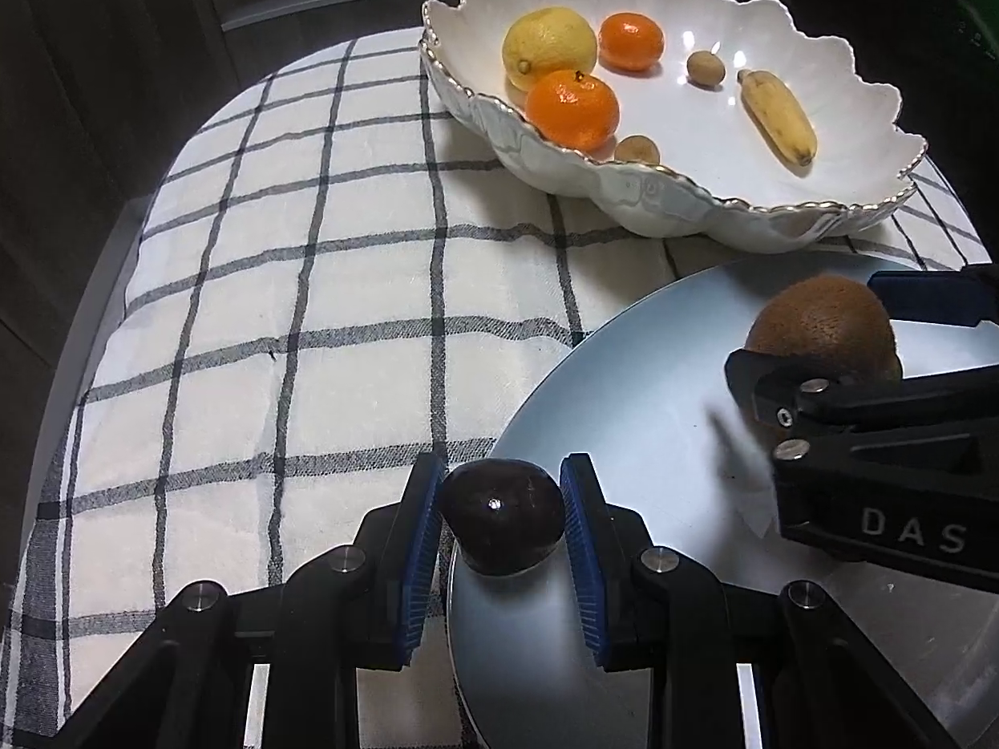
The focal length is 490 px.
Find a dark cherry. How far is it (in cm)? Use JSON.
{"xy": [505, 512], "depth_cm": 10.0}
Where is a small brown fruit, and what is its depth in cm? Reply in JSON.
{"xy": [705, 67], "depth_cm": 27.6}
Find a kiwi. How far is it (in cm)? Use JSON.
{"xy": [835, 321], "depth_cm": 13.1}
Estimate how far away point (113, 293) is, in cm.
82.7
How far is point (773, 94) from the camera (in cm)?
24.7
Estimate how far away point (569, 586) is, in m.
0.136
